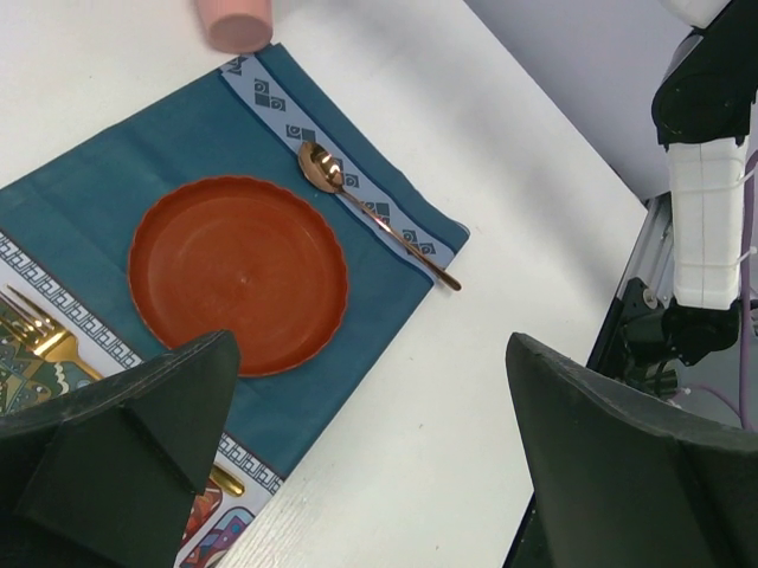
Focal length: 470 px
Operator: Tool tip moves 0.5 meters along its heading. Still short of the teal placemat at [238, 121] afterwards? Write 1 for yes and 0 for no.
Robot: 0
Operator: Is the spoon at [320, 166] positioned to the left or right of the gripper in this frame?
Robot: left
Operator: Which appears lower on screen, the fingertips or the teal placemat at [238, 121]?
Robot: the fingertips
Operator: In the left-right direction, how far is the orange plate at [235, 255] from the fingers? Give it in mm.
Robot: left: 125 millimeters
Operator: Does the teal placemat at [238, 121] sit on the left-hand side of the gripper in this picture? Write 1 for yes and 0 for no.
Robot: 1
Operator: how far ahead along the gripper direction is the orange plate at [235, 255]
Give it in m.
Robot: 0.188 meters
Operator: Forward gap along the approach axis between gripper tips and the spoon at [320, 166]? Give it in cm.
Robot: 28.7 centimeters
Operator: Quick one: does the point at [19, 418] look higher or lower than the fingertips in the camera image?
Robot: lower
